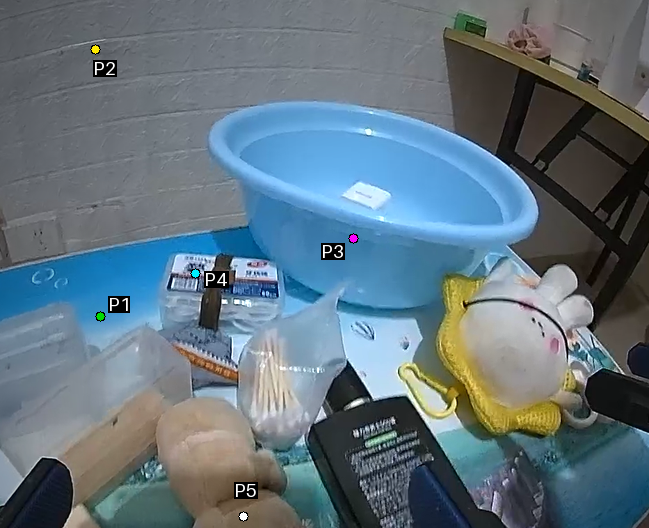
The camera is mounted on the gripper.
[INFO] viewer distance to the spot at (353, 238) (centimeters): 24
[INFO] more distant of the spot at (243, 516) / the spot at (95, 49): spot at (95, 49)
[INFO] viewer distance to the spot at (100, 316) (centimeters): 27
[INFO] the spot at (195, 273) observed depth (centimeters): 27
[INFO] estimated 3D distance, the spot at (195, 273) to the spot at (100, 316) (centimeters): 8
